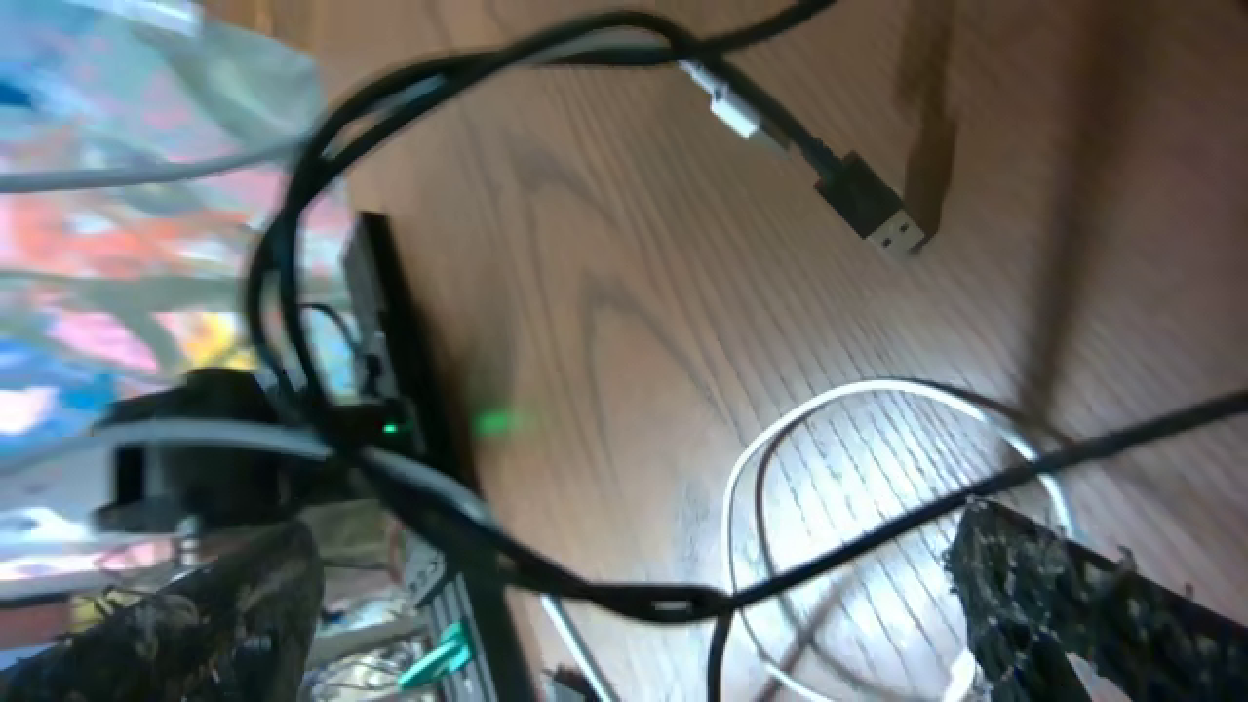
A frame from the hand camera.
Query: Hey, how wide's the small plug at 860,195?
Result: The span of the small plug at 860,195 from edge to edge is 1.4 centimetres.
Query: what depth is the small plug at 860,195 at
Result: The camera sees the small plug at 860,195 at a depth of 17.2 centimetres.
